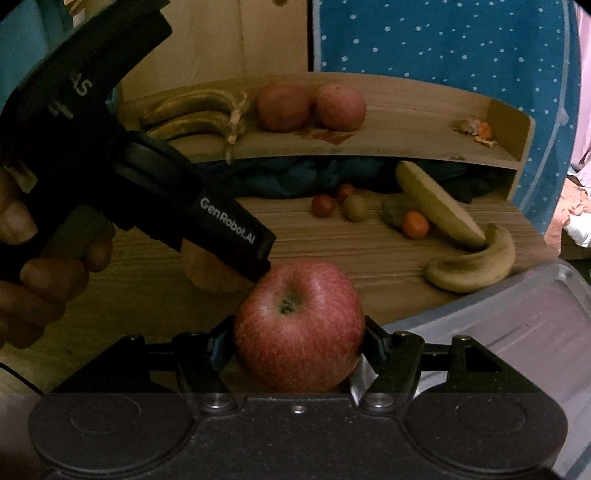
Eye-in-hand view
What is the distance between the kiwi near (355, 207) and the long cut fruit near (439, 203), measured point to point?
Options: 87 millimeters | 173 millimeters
87 millimeters
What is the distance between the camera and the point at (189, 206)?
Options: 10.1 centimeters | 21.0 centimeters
10.1 centimeters
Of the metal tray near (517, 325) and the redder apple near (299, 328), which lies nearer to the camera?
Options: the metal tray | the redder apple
the redder apple
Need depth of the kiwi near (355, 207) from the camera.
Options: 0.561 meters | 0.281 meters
0.281 meters
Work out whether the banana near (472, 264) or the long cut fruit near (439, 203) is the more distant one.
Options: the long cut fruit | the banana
the long cut fruit
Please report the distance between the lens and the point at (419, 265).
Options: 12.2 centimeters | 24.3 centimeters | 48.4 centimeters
24.3 centimeters
